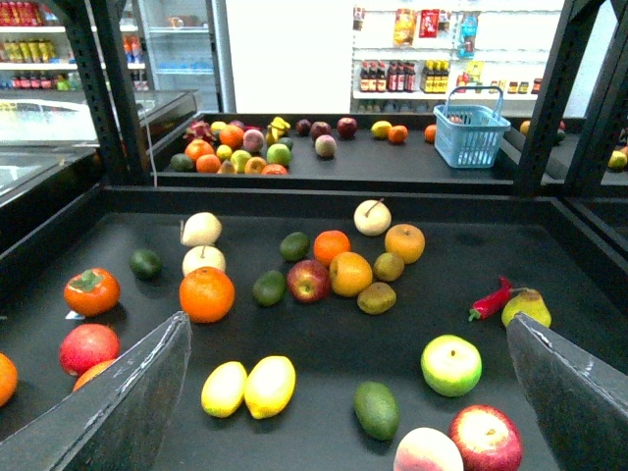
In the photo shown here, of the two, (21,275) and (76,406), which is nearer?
(76,406)

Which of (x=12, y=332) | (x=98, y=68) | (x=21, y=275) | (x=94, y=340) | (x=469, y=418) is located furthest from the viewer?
(x=98, y=68)

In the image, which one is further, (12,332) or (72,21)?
(72,21)

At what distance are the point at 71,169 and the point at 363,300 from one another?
0.770 metres

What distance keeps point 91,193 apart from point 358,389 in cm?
83.1

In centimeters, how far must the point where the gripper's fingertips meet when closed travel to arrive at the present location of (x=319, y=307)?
62.9

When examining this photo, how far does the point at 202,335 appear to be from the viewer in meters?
0.665

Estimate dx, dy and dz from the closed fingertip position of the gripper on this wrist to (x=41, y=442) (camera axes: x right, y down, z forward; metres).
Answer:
(-0.050, 0.009, -0.041)

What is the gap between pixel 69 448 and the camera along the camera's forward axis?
59mm

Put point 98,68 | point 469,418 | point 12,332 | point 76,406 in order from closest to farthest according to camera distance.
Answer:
point 76,406, point 469,418, point 12,332, point 98,68

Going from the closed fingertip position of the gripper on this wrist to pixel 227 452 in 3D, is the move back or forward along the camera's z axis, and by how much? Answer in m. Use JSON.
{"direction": "forward", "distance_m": 0.393}

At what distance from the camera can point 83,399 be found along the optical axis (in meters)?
0.068

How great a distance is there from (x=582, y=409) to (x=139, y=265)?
79.6 cm

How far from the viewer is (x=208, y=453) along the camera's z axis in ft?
1.614

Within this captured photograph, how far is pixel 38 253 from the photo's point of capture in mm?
808

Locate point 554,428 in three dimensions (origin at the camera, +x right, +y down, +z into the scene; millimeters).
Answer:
(52, 41, 84)

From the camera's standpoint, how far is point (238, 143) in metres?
1.463

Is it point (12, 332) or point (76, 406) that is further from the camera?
point (12, 332)

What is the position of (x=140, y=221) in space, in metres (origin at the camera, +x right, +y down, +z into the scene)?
(-0.444, -0.049, 0.996)

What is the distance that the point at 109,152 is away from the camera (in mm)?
976

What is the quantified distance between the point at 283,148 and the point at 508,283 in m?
0.843

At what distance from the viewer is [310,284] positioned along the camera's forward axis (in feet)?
2.300

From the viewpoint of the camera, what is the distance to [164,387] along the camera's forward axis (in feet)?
0.281

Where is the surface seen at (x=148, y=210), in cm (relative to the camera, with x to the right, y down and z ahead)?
(-43.6, -7.8, 102.6)

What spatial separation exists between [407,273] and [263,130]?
1.120 meters

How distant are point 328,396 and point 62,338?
18.13 inches

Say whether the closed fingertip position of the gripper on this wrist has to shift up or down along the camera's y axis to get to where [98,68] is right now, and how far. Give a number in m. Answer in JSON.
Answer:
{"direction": "up", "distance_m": 0.417}
